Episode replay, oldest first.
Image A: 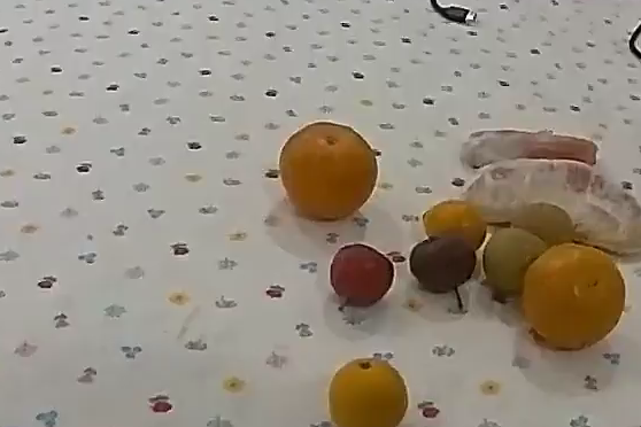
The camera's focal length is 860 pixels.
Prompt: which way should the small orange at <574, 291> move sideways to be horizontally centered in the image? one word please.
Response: Left.

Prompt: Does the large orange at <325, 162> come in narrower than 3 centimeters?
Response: No.

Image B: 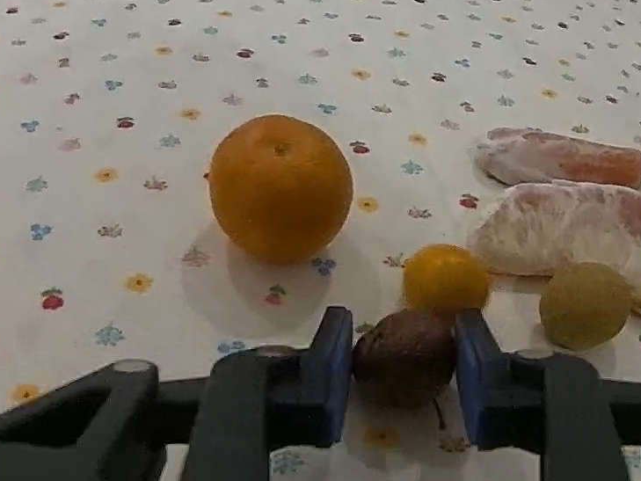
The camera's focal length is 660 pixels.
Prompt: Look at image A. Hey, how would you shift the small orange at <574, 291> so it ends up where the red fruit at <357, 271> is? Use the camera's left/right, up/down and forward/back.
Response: 7.8 centimeters to the left / 0.7 centimeters up / 1.7 centimeters forward.

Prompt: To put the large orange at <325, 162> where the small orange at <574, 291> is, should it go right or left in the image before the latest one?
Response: Right.

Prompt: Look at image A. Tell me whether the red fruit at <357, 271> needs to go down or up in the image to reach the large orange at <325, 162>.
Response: Up.

